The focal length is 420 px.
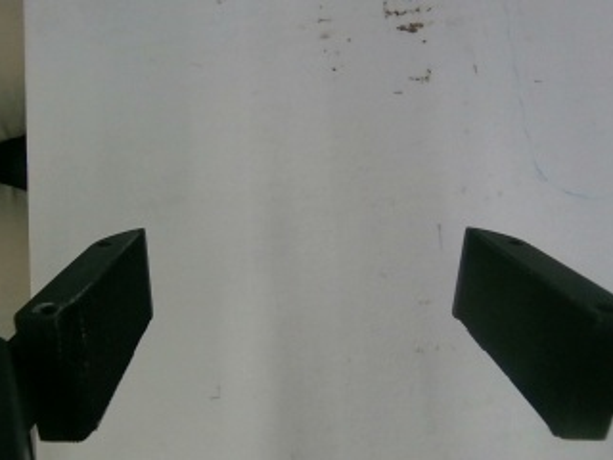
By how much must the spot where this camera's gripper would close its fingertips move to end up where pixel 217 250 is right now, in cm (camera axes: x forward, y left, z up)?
(11.7, 4.8, -0.5)

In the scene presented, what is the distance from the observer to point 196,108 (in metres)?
0.24

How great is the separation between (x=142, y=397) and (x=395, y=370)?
0.14 m

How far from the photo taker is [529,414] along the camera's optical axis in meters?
0.24

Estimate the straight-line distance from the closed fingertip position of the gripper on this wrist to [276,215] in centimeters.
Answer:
12.6

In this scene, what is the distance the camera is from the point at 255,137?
241 millimetres

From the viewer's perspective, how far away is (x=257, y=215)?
0.773ft

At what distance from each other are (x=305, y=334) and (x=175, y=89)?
0.526ft

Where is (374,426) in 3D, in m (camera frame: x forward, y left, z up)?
(0.228, -0.036, -0.106)

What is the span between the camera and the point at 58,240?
0.720 feet

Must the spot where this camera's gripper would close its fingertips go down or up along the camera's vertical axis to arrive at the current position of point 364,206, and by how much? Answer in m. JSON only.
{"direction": "up", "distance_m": 0.020}

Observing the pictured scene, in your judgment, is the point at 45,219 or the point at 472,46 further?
the point at 472,46

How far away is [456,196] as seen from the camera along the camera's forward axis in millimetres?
252

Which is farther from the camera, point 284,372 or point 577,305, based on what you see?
point 284,372

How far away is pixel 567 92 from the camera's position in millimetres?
269

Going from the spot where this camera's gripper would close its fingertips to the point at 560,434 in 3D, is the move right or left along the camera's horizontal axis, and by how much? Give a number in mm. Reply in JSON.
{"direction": "right", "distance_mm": 47}

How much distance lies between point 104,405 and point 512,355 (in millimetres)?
81

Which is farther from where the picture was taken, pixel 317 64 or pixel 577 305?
pixel 317 64

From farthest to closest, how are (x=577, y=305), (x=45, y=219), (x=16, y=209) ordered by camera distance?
(x=16, y=209), (x=45, y=219), (x=577, y=305)

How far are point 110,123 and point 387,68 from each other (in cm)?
16.9

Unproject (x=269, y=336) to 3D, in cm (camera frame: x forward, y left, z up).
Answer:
(22.7, 2.1, -5.8)

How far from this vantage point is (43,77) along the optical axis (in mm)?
230

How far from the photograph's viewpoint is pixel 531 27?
10.71 inches

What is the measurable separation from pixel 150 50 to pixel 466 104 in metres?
0.19

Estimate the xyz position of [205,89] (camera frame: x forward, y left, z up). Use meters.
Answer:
(0.242, 0.060, 0.083)

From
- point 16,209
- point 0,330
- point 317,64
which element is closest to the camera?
point 317,64
